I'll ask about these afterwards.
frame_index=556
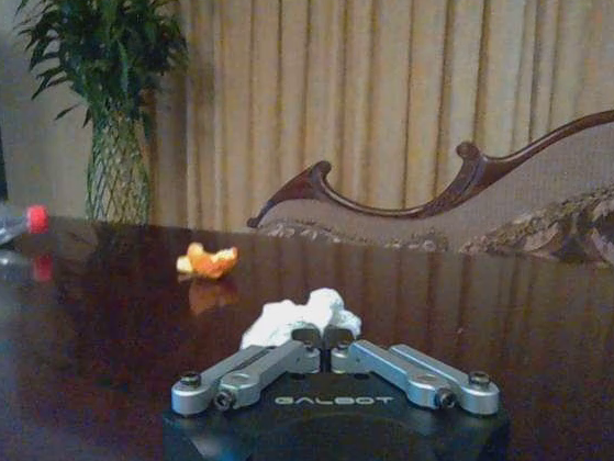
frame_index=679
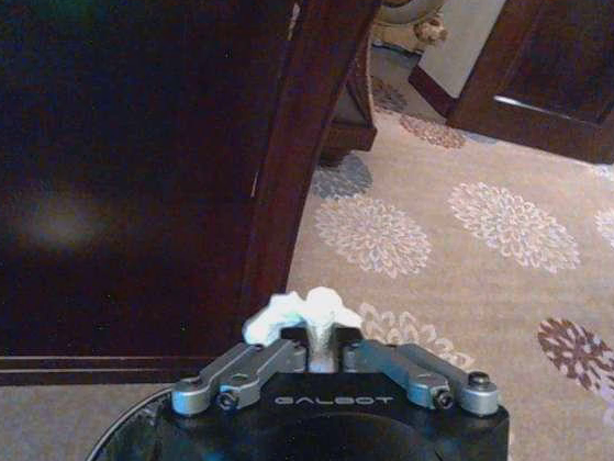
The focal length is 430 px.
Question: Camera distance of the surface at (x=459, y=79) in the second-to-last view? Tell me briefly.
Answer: Close to 1.96 meters.

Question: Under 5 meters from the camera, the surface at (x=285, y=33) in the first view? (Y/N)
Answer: Y.

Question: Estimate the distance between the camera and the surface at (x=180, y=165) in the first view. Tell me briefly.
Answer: Estimated at 2.63 meters.

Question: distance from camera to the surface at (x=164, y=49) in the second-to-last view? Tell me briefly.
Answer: Estimated at 2.09 meters.

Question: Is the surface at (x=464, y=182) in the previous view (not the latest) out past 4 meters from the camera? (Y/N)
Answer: N.

